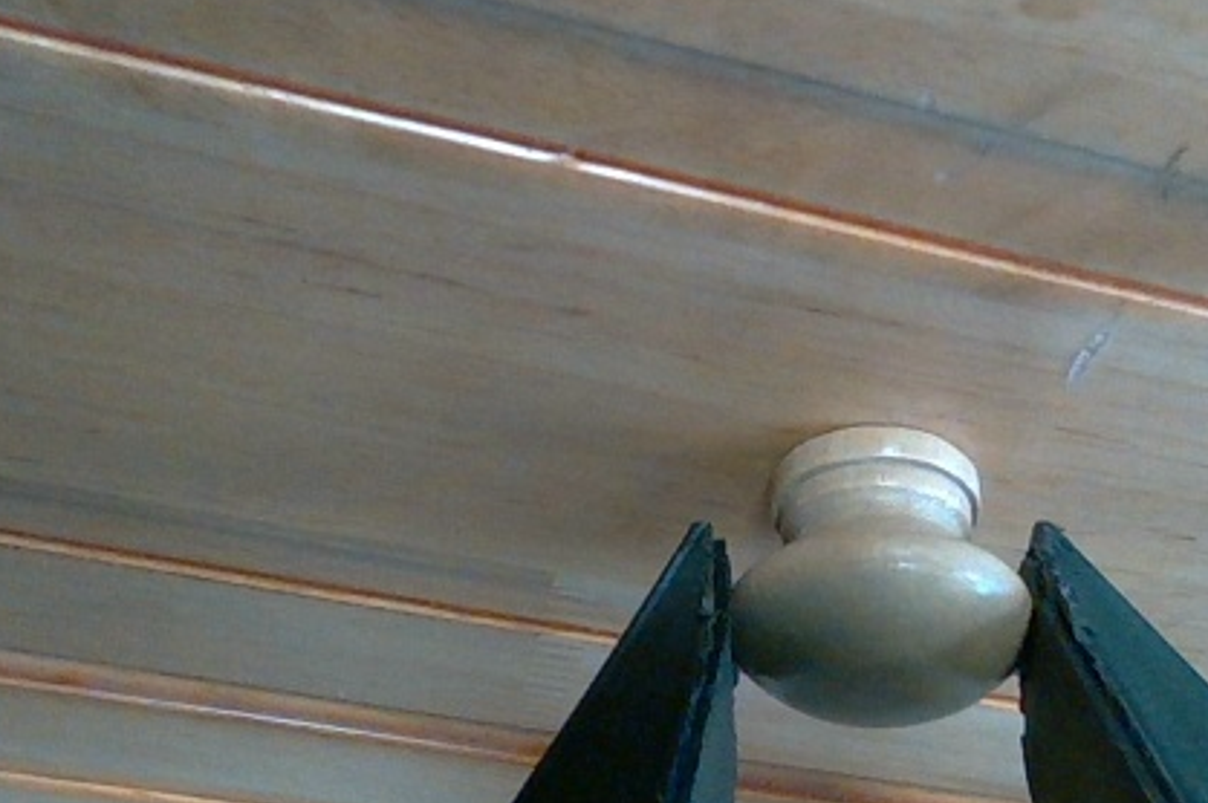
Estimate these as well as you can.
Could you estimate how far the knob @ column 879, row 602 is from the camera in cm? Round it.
9 cm
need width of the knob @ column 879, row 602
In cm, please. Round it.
2 cm
